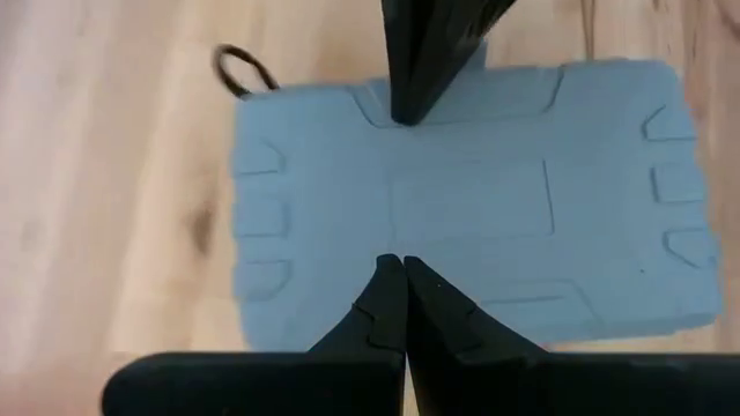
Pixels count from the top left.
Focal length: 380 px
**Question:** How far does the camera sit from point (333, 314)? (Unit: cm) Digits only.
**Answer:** 15.1

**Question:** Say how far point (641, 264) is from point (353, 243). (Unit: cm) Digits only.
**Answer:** 11.8

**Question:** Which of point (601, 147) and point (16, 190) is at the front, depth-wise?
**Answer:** point (601, 147)

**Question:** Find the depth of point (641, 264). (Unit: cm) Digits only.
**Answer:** 15.1

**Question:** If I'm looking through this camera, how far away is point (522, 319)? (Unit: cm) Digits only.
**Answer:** 15.0

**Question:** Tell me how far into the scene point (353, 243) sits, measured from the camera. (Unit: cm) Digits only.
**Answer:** 15.7

